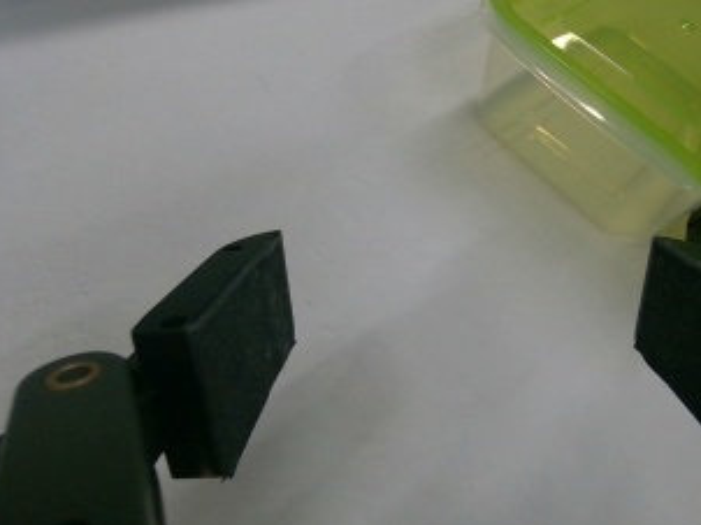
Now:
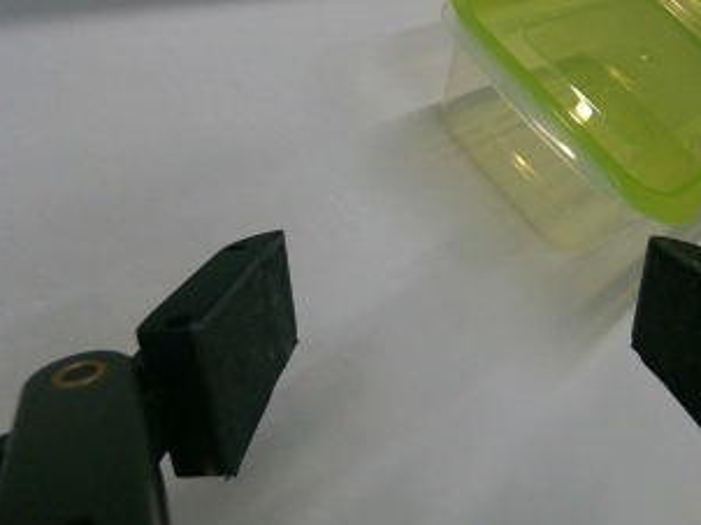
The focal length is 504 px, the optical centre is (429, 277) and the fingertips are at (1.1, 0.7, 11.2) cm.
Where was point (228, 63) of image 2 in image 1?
[256, 69]
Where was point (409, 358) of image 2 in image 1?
[441, 354]
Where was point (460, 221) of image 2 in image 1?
[503, 217]
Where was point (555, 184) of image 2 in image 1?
[605, 170]
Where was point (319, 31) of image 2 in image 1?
[348, 33]
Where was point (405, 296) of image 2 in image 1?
[440, 292]
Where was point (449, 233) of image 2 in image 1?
[490, 229]
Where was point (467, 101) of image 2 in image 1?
[505, 92]
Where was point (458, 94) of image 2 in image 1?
[495, 86]
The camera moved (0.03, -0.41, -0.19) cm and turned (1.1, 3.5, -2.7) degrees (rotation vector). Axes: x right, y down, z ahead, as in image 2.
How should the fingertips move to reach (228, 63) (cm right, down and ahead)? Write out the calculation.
Same point in image 1: (256, 69)
Lens distortion: small
With the camera's turn undone = (256, 69) rotated by (-1.1, -3.5, 2.7) degrees = (232, 67)
Parallax in x = 232 - 228 = 4 px, too small to triangulate
Estimated depth ≈ 18.4 cm
Right of the camera = (x - centre x) * depth / focal length = (228 - 429) * 18.4 / 504 = -7.3 cm
Down from the camera = (y - centre y) * depth / focal length = (63 - 277) * 18.4 / 504 = -7.8 cm
Offset = (right, down, depth) - fingertips = (-7.3, -7.8, 18.4) - (1.1, 0.7, 11.2) = (-8.4, -8.5, 7.2) cm
Between the fingers? no
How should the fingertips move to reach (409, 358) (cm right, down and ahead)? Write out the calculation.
Same point in image 1: (441, 354)
Lens distortion: too large to triangulate
Estimated depth ≈ 14.9 cm
Right of the camera = (x - centre x) * depth / focal length = (409 - 429) * 14.9 / 504 = -0.6 cm
Down from the camera = (y - centre y) * depth / focal length = (358 - 277) * 14.9 / 504 = 2.4 cm
Offset = (right, down, depth) - fingertips = (-0.6, 2.4, 14.9) - (1.1, 0.7, 11.2) = (-1.7, 1.7, 3.7) cm
Between the fingers? no
